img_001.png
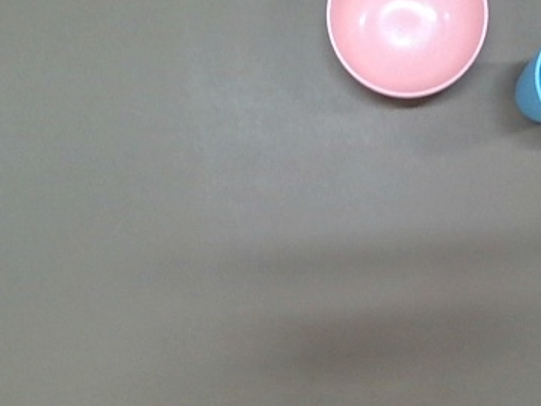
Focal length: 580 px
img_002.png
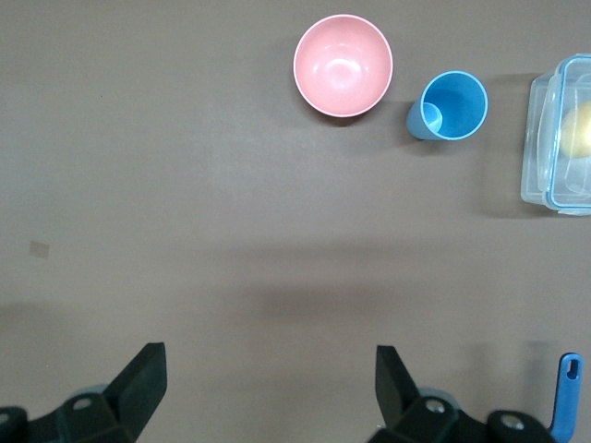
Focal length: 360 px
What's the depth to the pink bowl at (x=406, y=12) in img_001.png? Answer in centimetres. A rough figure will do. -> 51 centimetres
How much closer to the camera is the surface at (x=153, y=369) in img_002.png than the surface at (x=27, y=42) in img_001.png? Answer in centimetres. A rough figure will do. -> 44 centimetres
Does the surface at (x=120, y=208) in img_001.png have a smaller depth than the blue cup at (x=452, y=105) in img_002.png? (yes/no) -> no
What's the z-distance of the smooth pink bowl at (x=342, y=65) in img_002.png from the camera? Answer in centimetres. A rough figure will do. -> 52 centimetres
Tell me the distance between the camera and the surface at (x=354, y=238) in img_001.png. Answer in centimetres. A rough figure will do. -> 55 centimetres
